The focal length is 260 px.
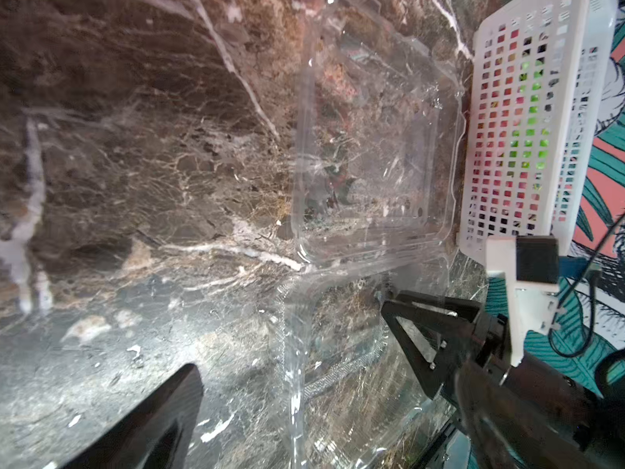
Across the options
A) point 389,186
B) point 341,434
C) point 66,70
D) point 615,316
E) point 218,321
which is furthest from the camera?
point 615,316

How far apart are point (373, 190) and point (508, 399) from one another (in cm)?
18.3

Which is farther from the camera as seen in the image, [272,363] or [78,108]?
[272,363]

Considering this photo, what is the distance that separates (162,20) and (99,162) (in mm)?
66

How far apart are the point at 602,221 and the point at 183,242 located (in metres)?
0.659

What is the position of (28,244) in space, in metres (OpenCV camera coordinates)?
(-0.110, 0.004, 0.108)

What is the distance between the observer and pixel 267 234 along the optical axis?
174 millimetres

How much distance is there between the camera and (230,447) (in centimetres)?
18.6

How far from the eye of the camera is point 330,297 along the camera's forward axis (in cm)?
22.4

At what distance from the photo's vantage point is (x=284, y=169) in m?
0.173

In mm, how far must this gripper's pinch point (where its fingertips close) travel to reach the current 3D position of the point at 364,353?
193

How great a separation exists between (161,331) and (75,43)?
124 mm

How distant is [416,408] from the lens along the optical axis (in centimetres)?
38.4

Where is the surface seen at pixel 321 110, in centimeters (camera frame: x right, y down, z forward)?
(0.7, -8.2, 18.3)

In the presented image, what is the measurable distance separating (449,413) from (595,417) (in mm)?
397

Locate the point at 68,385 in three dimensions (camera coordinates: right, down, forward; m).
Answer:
(-0.108, 0.063, 0.125)

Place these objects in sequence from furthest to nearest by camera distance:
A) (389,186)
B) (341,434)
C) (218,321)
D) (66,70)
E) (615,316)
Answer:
(615,316)
(341,434)
(389,186)
(218,321)
(66,70)

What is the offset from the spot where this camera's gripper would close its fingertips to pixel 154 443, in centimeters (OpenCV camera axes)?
(-4.9, 0.6, -2.0)

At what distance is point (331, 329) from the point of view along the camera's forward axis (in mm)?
232

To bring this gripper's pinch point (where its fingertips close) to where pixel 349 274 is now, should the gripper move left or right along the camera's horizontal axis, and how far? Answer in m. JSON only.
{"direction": "right", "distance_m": 0.028}

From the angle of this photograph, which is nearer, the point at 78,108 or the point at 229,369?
the point at 78,108

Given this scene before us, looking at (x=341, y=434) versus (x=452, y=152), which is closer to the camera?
(x=341, y=434)

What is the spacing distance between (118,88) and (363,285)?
0.215 meters

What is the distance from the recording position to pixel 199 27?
129mm

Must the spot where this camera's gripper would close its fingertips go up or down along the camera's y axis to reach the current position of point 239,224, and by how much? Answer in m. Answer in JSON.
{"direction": "up", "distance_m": 0.054}

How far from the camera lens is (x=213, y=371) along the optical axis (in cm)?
16.8

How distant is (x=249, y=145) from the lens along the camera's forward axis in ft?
0.510
